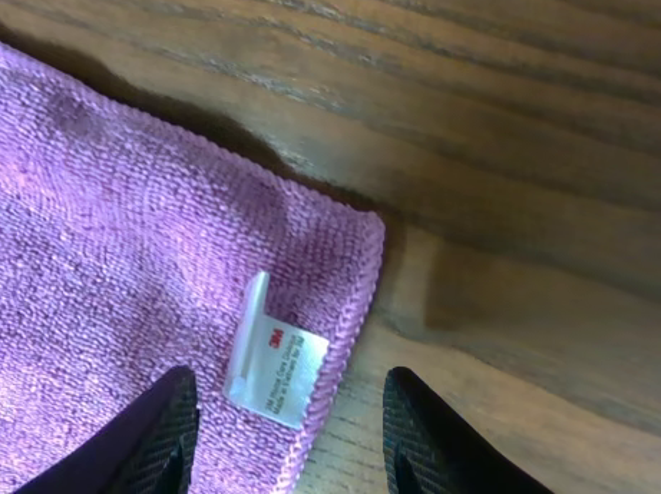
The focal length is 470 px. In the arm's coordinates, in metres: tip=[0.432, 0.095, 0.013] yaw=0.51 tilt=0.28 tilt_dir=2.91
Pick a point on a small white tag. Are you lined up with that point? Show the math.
Small white tag: pixel (280, 351)
Going straight down, the gripper lands at: (302, 359)
Offset right in the image ≈ -0.006 m
Offset up in the image ≈ 0.002 m
Image right, in the arm's axes = (cos(yaw), sin(yaw)) = (cos(0.51), sin(0.51)) = (0.873, 0.488)
Image up, in the arm's axes = (-sin(yaw), cos(yaw)) = (-0.488, 0.873)
Move = offset right · image right + offset up · image up = -0.006 · (0.873, 0.488) + 0.002 · (-0.488, 0.873) = (-0.006, -0.001) m
Goal = tip + move = (0.432, 0.095) + (-0.006, -0.001) = (0.426, 0.094) m
Distance to move = √((-0.006)² + (-0.001)²) = 0.006 m
Lined up (within 0.02 m)? 0.006 < 0.02, so yes
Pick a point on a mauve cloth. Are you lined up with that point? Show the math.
Mauve cloth: pixel (56, 234)
Going straight down, the gripper lands at: (302, 359)
Offset right in the image ≈ -0.067 m
Offset up in the image ≈ 0.027 m
Image right, in the arm's axes = (cos(yaw), sin(yaw)) = (cos(0.51), sin(0.51)) = (0.873, 0.488)
Image up, in the arm's axes = (-sin(yaw), cos(yaw)) = (-0.488, 0.873)
Move = offset right · image right + offset up · image up = -0.067 · (0.873, 0.488) + 0.027 · (-0.488, 0.873) = (-0.072, -0.009) m
Goal = tip + move = (0.432, 0.095) + (-0.072, -0.009) = (0.360, 0.086) m
Distance to move = √((-0.072)² + (-0.009)²) = 0.073 m
Lined up (within 0.02 m)? 0.073 ≥ 0.02, so no
